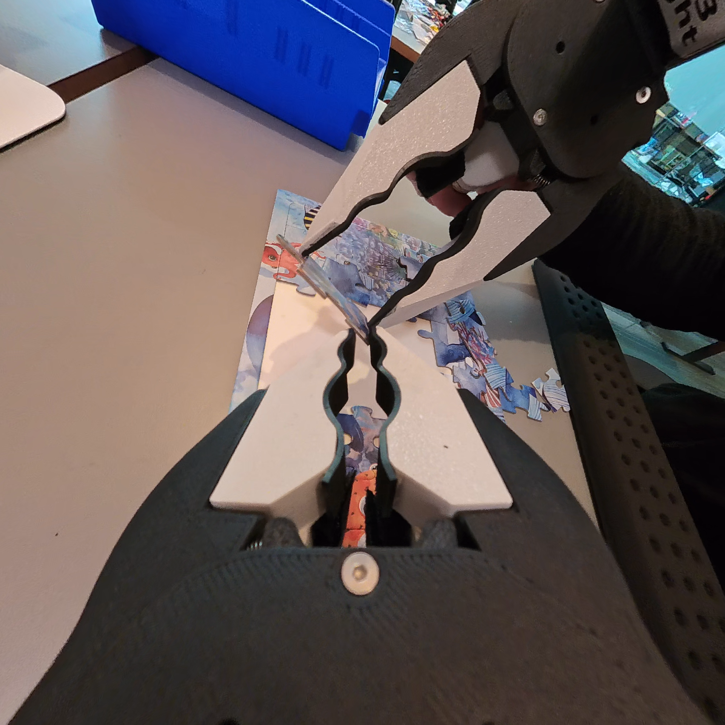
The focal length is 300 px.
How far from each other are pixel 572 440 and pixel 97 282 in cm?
38.7

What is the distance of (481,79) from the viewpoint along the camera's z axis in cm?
12.4

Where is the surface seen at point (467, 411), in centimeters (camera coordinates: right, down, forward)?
(3.0, 1.4, 8.7)

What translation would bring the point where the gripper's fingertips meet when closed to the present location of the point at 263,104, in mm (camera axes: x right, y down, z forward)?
(-112, -274, 190)

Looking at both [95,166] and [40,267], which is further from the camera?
[95,166]

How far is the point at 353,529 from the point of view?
17.1 centimetres

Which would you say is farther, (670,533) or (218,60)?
(218,60)

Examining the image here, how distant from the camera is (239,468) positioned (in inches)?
2.78

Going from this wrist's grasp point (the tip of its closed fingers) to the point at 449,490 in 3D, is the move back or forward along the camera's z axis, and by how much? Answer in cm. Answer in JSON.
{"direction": "back", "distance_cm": 8.6}

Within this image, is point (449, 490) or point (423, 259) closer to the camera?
point (449, 490)

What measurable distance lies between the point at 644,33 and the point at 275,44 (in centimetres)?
31.9

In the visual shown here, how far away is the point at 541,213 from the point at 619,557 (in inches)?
10.07

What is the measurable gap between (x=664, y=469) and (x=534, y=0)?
14.02 inches

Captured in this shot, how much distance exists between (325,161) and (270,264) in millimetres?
189

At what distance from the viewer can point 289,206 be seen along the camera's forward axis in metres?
0.285

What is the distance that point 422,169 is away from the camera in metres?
0.159

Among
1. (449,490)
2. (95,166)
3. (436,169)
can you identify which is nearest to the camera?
(449,490)

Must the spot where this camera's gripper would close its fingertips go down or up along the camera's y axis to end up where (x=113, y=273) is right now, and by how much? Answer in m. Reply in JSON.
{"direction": "up", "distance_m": 0.040}

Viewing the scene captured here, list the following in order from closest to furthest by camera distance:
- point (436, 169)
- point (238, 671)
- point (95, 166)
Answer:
1. point (238, 671)
2. point (436, 169)
3. point (95, 166)

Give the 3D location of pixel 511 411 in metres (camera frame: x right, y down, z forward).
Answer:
(0.131, 0.043, 0.268)

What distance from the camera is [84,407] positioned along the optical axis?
0.151 m

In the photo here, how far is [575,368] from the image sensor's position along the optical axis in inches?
12.45

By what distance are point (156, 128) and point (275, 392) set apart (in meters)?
0.315

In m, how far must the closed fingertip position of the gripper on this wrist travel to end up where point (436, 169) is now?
0.092

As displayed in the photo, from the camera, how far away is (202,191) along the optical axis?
0.825 ft

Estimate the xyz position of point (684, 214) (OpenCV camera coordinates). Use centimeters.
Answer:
(28.1, -12.9, 26.5)

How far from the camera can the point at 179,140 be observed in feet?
0.888
